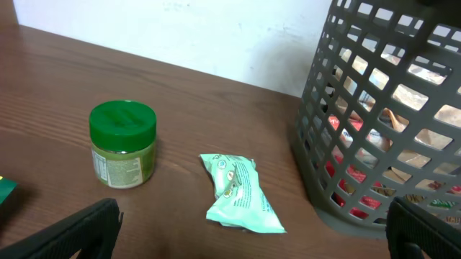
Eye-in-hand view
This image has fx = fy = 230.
Prompt: Does the green-lidded jar at pixel column 124, row 118 come after or before the image centre in a right-to-left scan?
Response: After

Prompt: Which way, right or left, should you tell someone standing behind the camera and facing the same way to turn so the green-lidded jar at pixel column 124, row 118 is straight ahead?
Response: Left

